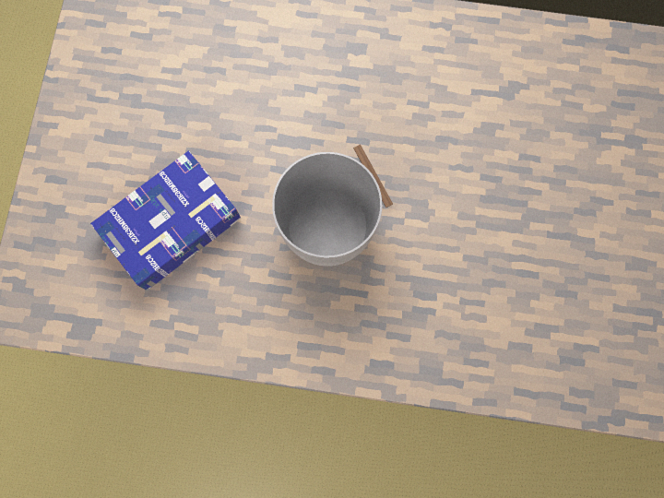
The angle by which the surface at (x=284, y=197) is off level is 84°.
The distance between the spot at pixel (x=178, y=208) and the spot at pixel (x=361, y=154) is 260 mm.
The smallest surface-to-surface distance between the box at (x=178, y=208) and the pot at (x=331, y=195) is 56 mm.
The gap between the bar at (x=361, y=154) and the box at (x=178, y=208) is 182 mm.
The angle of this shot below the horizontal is 78°.
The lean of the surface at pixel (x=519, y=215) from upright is 90°.
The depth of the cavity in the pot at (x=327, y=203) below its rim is 106 mm.
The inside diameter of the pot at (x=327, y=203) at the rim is 126 mm.
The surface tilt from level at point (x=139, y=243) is 0°.
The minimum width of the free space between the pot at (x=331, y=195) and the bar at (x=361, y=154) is 30 mm.
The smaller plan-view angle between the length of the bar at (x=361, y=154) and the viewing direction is 27°.
